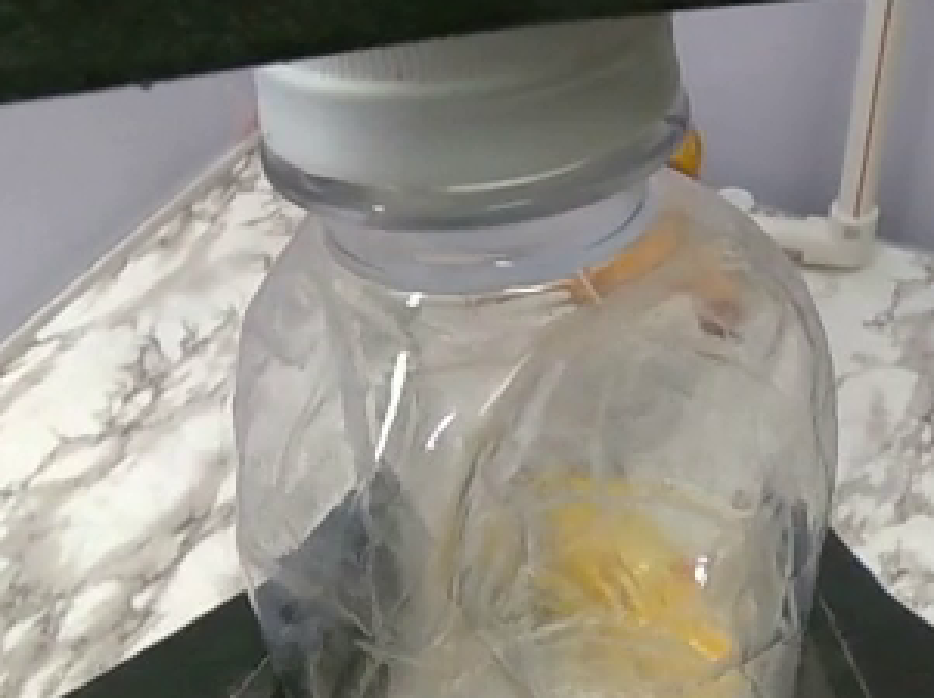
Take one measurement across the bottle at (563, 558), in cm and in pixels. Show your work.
Real size: about 4.7 cm
Endpoints: (243, 558), (814, 558)
Size in pixels = 814 - 243 = 571 px
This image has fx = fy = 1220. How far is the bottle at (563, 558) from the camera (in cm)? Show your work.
Depth = focal length * real size / size in pixels = 1220 * 4.7 / 571 = 10.0 cm
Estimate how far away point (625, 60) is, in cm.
8.5
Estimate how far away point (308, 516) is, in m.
0.094
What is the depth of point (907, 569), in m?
0.692
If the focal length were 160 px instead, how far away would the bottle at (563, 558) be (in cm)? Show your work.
Depth = focal length * real size / size in pixels = 160 * 4.7 / 571 = 1.3 cm
